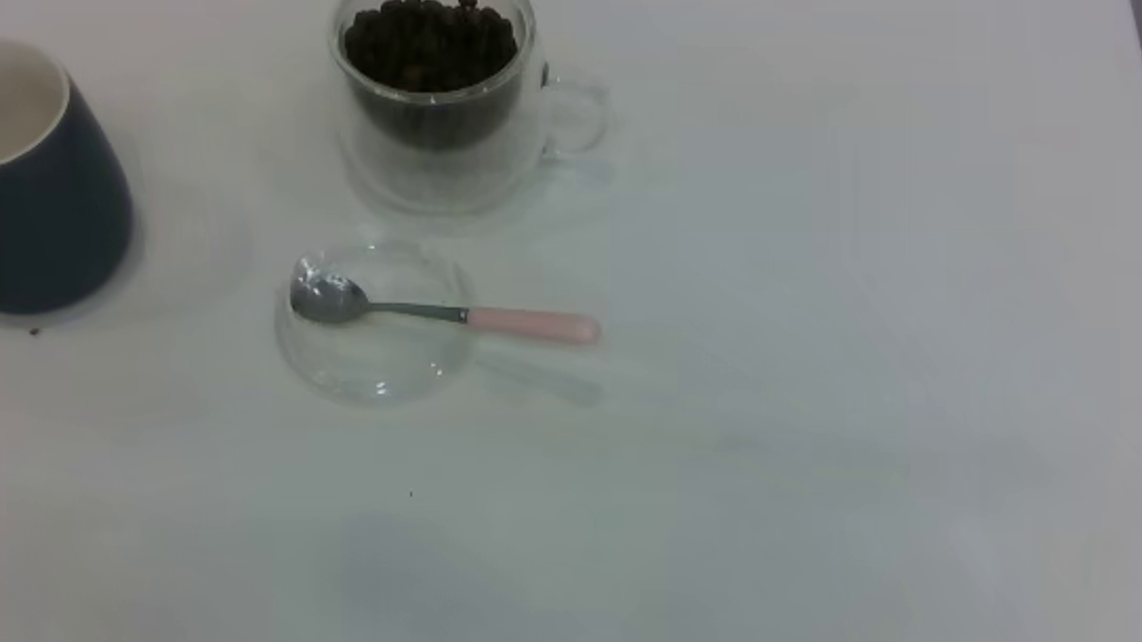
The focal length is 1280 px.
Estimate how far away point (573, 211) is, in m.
0.592
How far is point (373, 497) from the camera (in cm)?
52.1
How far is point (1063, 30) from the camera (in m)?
0.649
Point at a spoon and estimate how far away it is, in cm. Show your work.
Position in the image: (324, 297)
Endpoints: (292, 287), (570, 342)
Size in pixels = √((570 − 292)² + (342 − 287)²) = 283 px
True size ≈ 12.5 cm
Depth = focal length × true size / size in pixels = 1280 × 12.5 / 283 = 56.5 cm
